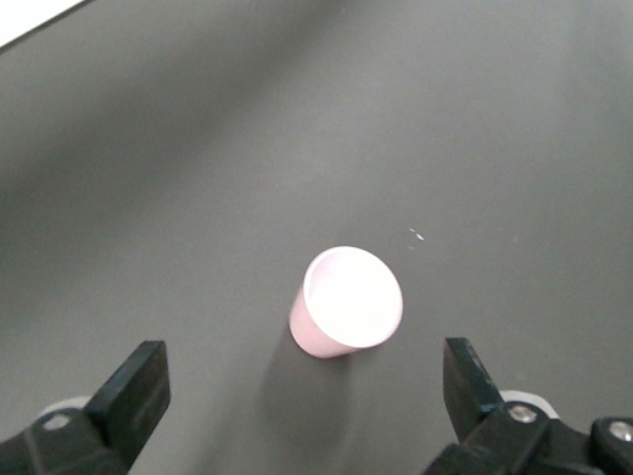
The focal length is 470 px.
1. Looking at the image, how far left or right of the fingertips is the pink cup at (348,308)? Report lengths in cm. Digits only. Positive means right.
+1.9
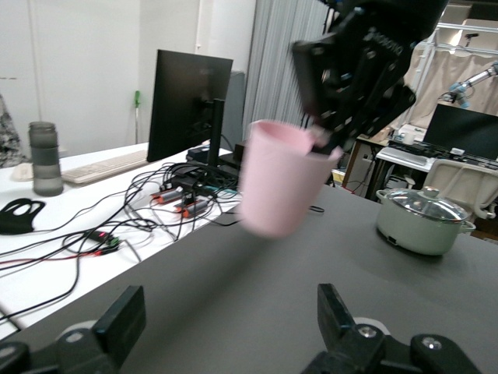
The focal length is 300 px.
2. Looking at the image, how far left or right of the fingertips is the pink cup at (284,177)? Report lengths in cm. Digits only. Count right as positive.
+3.9
